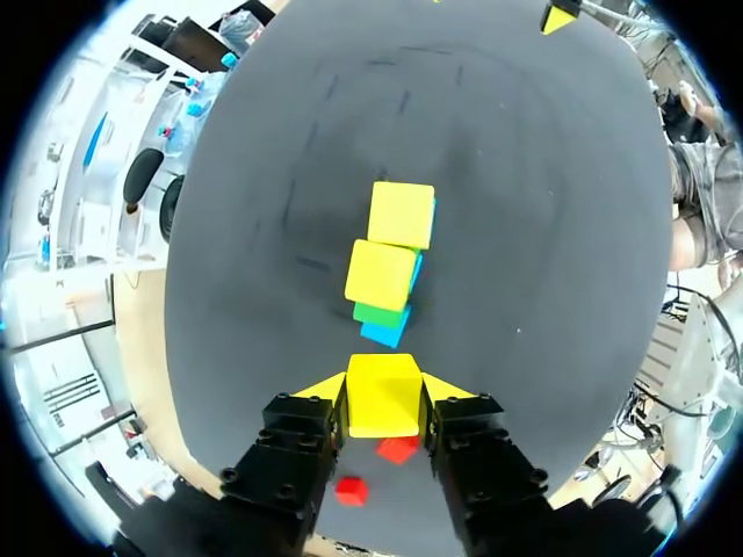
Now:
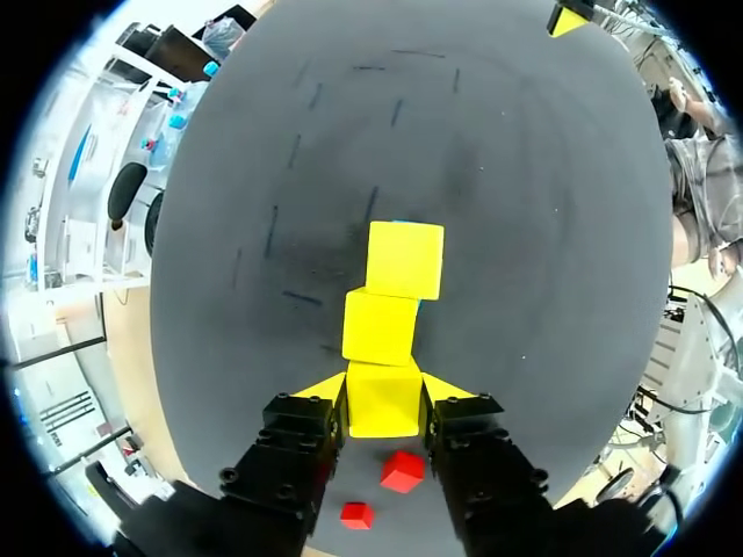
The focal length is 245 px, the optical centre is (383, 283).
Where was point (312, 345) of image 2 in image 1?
[319, 310]
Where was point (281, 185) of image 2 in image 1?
[298, 165]
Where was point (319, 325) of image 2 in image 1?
[327, 291]
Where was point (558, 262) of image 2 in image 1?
[552, 242]
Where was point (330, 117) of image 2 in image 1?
[344, 106]
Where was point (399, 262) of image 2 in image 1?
[397, 218]
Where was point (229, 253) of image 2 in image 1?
[246, 226]
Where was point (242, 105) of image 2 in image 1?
[261, 93]
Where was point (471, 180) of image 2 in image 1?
[470, 164]
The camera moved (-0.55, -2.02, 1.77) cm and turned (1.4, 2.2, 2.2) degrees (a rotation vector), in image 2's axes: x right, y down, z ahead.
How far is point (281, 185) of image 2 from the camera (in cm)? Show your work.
Match in image 1: (298, 165)
Lens distortion: too large to triangulate
Depth: about 19.4 cm
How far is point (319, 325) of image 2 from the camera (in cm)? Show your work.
Match in image 1: (327, 291)
Lens distortion: small
Corrected for the turn = (327, 291) rotated by (-1.4, -2.2, -2.2) degrees = (317, 299)
Disparity in y = 299 - 325 = -26 px
Pixels from centre = 299 - 283 = 16 px
Depth = (focal length * move down - pixels from centre * move ahead) / disparity = (245 * (-2.02) - 16 * 1.77) / (-26) = (-494.9 - 28.32) / (-26) = -523.22 / (-26) = 20.1 cm
